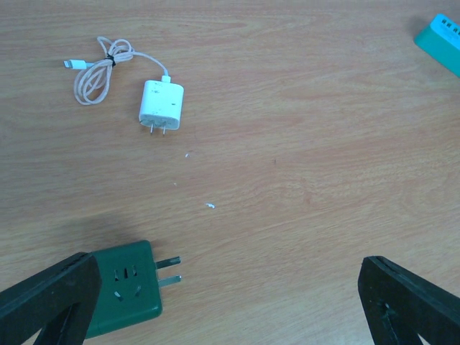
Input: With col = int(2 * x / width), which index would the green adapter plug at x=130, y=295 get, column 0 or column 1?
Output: column 0
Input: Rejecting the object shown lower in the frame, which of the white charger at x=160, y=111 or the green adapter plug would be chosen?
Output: the white charger
